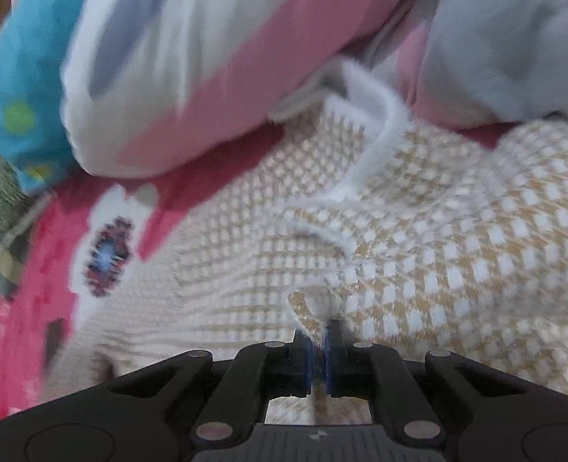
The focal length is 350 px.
Between the spot at (352, 437) and the spot at (394, 106), the one that lies farther from the camera is the spot at (394, 106).
The camera sees the spot at (197, 364) at a depth of 83 millimetres.
From the lens, the spot at (391, 26) is about 208 millimetres away.
Of the spot at (142, 121) and the spot at (95, 410), the lower depth value goes to the spot at (95, 410).
Relative to the camera, the spot at (394, 433) sits at a depth of 53 millimetres.
